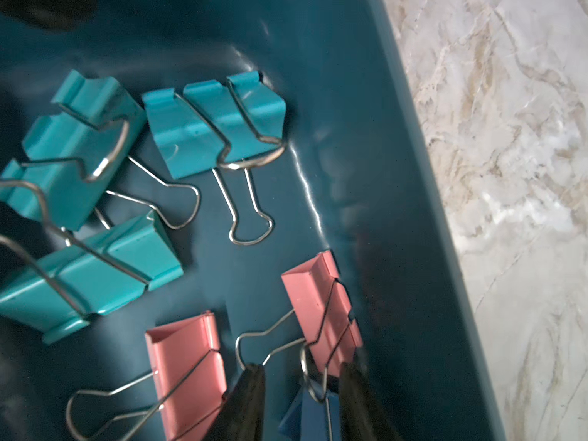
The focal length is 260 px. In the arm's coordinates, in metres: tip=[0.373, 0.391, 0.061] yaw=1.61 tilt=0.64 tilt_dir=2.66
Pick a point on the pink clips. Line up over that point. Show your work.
Pink clips: at (322, 306)
Going straight down, the gripper lands at: (279, 343)
Gap right in the image ≈ 0.017 m
Gap up in the image ≈ 0.018 m
Image right, in the arm's axes = (cos(yaw), sin(yaw)) = (cos(1.61), sin(1.61)) = (-0.039, 0.999)
Image up, in the arm's axes = (-sin(yaw), cos(yaw)) = (-0.999, -0.039)
Move = gap right × image right + gap up × image up = 0.017 × (-0.039, 0.999) + 0.018 × (-0.999, -0.039) = (-0.019, 0.016) m
Target = tip + move = (0.373, 0.391) + (-0.019, 0.016) = (0.354, 0.407) m
Length of the move = √((-0.019)² + 0.016²) = 0.025 m
Lined up already (within 0.02 m)? 0.025 ≥ 0.02, so no
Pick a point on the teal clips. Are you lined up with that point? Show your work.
Teal clips: at (78, 159)
Going straight down, the gripper lands at: (279, 343)
Gap right in the image ≈ -0.077 m
Gap up in the image ≈ 0.071 m
Image right, in the arm's axes = (cos(yaw), sin(yaw)) = (cos(1.61), sin(1.61)) = (-0.039, 0.999)
Image up, in the arm's axes = (-sin(yaw), cos(yaw)) = (-0.999, -0.039)
Move = gap right × image right + gap up × image up = -0.077 × (-0.039, 0.999) + 0.071 × (-0.999, -0.039) = (-0.068, -0.080) m
Target = tip + move = (0.373, 0.391) + (-0.068, -0.080) = (0.305, 0.311) m
Length of the move = √((-0.068)² + (-0.080)²) = 0.105 m
Lined up (within 0.02 m)? 0.105 ≥ 0.02, so no
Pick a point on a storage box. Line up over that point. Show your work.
Storage box: at (397, 199)
Going straight down, the gripper lands at: (279, 343)
Gap right in the image ≈ 0.028 m
Gap up in the image ≈ 0.060 m
Image right, in the arm's axes = (cos(yaw), sin(yaw)) = (cos(1.61), sin(1.61)) = (-0.039, 0.999)
Image up, in the arm's axes = (-sin(yaw), cos(yaw)) = (-0.999, -0.039)
Move = gap right × image right + gap up × image up = 0.028 × (-0.039, 0.999) + 0.060 × (-0.999, -0.039) = (-0.061, 0.026) m
Target = tip + move = (0.373, 0.391) + (-0.061, 0.026) = (0.312, 0.417) m
Length of the move = √((-0.061)² + 0.026²) = 0.066 m
Lined up already (within 0.02 m)? 0.066 ≥ 0.02, so no
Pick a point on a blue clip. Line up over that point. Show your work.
Blue clip: at (310, 423)
Going straight down, the gripper lands at: (279, 343)
Gap right in the image ≈ 0.012 m
Gap up in the image ≈ -0.032 m
Image right, in the arm's axes = (cos(yaw), sin(yaw)) = (cos(1.61), sin(1.61)) = (-0.039, 0.999)
Image up, in the arm's axes = (-sin(yaw), cos(yaw)) = (-0.999, -0.039)
Move = gap right × image right + gap up × image up = 0.012 × (-0.039, 0.999) + (-0.032) × (-0.999, -0.039) = (0.032, 0.013) m
Target = tip + move = (0.373, 0.391) + (0.032, 0.013) = (0.405, 0.404) m
Length of the move = √(0.032² + 0.013²) = 0.035 m
Lined up already (within 0.02 m)? 0.035 ≥ 0.02, so no
